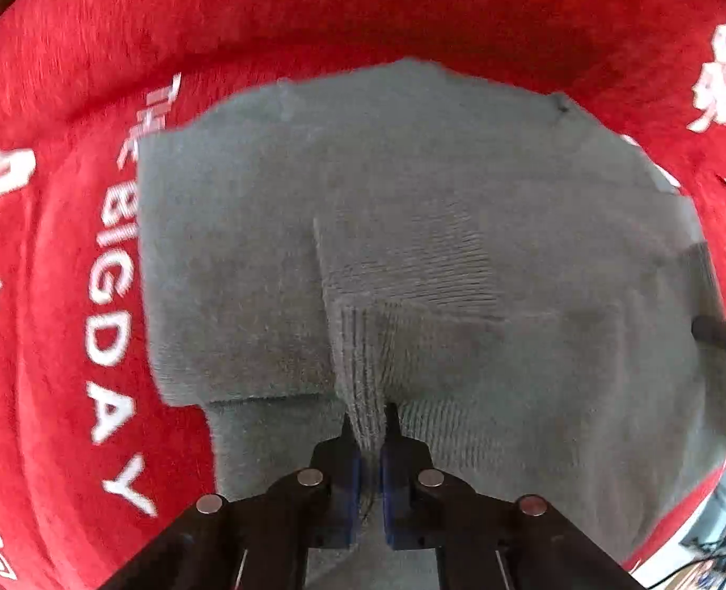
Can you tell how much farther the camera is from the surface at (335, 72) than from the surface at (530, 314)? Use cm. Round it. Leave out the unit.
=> 5
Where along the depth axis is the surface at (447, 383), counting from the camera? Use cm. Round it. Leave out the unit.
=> 13
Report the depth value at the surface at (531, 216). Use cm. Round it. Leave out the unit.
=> 17
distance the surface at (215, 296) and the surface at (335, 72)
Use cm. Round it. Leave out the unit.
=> 18
